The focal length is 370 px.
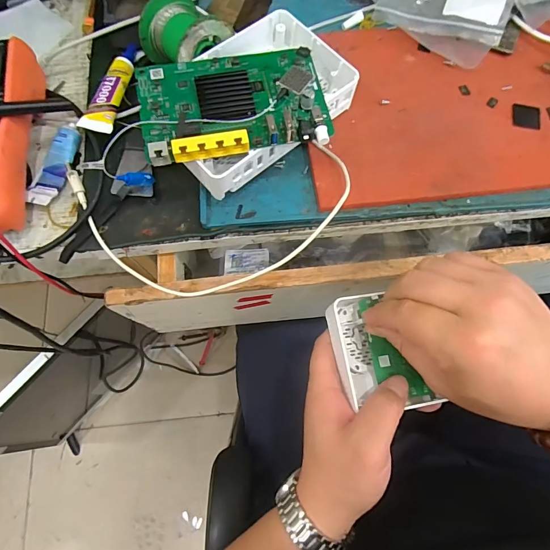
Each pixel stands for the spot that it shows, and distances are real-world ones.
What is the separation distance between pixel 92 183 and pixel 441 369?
0.31 m

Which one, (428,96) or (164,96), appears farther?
(428,96)

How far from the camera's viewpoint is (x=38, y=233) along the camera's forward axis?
32.7cm

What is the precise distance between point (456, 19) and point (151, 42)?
286mm

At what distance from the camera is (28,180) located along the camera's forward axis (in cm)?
33.6

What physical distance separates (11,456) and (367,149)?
3.825 ft

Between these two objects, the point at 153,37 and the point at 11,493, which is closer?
the point at 153,37

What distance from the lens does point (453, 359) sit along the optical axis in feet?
0.69

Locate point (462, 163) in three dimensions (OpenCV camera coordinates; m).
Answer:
(0.170, -0.101, 0.334)

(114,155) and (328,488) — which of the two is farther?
(114,155)

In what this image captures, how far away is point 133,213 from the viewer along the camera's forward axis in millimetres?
327

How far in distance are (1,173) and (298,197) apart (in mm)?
243

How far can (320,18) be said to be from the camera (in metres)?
0.40

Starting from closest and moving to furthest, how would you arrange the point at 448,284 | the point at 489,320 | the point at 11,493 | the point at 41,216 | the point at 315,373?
the point at 489,320
the point at 448,284
the point at 315,373
the point at 41,216
the point at 11,493

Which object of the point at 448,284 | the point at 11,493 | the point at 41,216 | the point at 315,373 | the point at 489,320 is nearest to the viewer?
the point at 489,320

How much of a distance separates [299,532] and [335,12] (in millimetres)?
491

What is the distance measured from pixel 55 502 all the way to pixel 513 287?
1.16 meters

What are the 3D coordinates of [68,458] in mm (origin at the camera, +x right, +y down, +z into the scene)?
(-542, 481, 969)

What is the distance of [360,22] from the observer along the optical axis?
0.39 metres

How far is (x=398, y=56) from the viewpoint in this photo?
0.37 metres

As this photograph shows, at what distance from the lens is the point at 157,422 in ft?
3.29

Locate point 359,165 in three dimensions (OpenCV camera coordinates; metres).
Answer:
(0.075, -0.097, 0.325)

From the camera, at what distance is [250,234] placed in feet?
1.07
